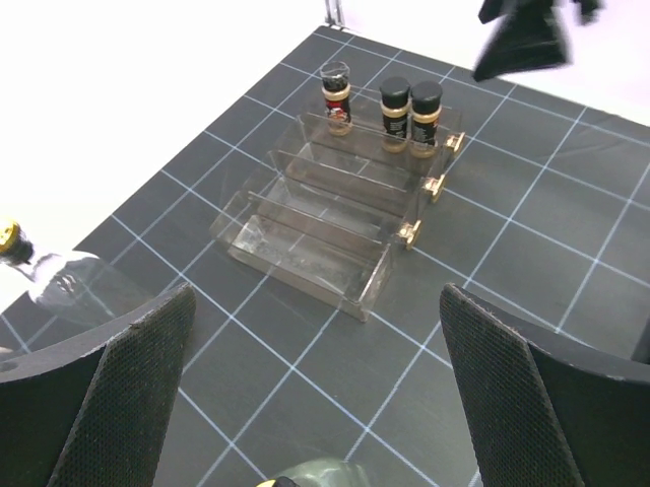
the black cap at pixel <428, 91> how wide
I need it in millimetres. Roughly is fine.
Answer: Approx. 37 mm
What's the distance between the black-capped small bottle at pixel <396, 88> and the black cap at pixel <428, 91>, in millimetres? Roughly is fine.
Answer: Approx. 41 mm
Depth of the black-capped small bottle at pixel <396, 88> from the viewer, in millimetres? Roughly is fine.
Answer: Approx. 523 mm
